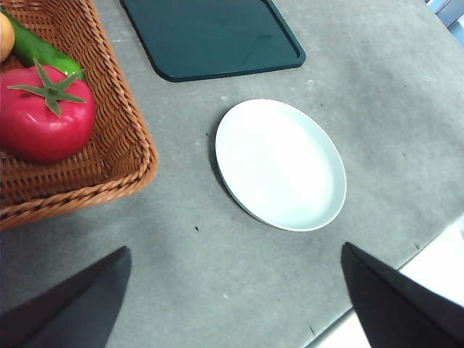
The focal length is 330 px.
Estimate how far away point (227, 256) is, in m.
0.344
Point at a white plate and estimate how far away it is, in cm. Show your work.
Pixel: (282, 163)
Endpoints: (226, 112), (333, 219)
Size in pixels = √((333 - 226)² + (219 - 112)²) = 151 px
Physical size ≈ 18.7 cm
Distance = focal length · physical size / size in pixels = 330 · 18.7 / 151 = 40.9 cm
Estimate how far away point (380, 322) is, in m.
0.095
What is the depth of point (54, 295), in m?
0.087
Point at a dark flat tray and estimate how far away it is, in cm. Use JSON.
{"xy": [211, 37], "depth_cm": 48.4}
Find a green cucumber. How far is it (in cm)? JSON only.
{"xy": [40, 51], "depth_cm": 32.1}
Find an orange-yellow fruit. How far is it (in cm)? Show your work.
Pixel: (6, 37)
Endpoints: (7, 17), (7, 57)
Size in pixels = 57 - 17 = 40 px
Physical size ≈ 3.6 cm
Distance = focal length · physical size / size in pixels = 330 · 3.6 / 40 = 29.7 cm
